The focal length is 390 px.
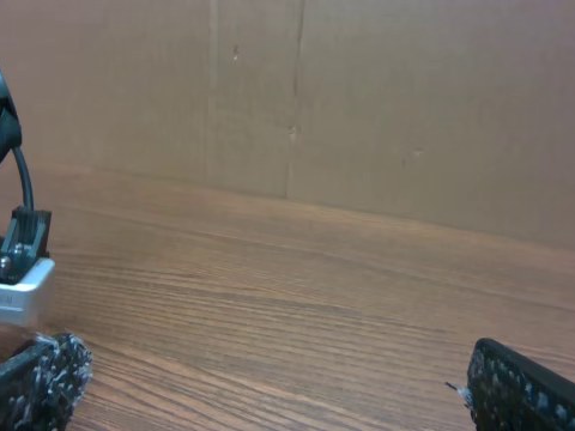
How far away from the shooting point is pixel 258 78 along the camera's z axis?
23.48 inches

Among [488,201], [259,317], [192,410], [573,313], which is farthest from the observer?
[488,201]

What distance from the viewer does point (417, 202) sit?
0.604m

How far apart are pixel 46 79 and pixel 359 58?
22.09 inches

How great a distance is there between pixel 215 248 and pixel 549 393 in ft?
1.481

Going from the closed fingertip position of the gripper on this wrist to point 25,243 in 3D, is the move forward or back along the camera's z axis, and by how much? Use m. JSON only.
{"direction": "forward", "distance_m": 0.144}

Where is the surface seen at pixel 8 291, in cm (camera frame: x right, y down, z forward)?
(-15.5, 4.2, 21.2)

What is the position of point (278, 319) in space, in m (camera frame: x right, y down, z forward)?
(-0.009, 0.102, 0.384)

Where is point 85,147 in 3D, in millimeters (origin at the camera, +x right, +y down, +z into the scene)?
(-382, -128, 727)

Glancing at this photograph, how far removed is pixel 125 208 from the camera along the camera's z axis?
58.2 cm

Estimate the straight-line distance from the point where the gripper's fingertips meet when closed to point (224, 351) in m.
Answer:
0.265

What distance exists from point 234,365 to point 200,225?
0.858ft

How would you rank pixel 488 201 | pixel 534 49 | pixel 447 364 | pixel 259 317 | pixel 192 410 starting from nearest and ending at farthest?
1. pixel 192 410
2. pixel 447 364
3. pixel 259 317
4. pixel 534 49
5. pixel 488 201

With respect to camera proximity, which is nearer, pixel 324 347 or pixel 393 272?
pixel 324 347

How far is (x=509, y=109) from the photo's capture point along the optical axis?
1.719 feet

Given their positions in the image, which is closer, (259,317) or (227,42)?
(259,317)

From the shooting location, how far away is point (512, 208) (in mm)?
571

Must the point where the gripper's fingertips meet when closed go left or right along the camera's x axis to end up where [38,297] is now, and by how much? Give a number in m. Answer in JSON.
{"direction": "left", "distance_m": 0.145}

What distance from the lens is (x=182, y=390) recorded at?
0.985 ft

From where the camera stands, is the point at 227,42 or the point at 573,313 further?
the point at 227,42

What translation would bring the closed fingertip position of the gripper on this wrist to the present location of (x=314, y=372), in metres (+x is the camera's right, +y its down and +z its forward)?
(0.024, 0.098, 0.232)

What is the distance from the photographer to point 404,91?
0.549m

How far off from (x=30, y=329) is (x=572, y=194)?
67.3 centimetres

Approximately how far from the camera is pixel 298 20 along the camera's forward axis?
55.1 centimetres

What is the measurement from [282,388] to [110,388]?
0.133m

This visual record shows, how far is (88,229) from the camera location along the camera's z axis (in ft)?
1.697

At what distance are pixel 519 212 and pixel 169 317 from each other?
505mm
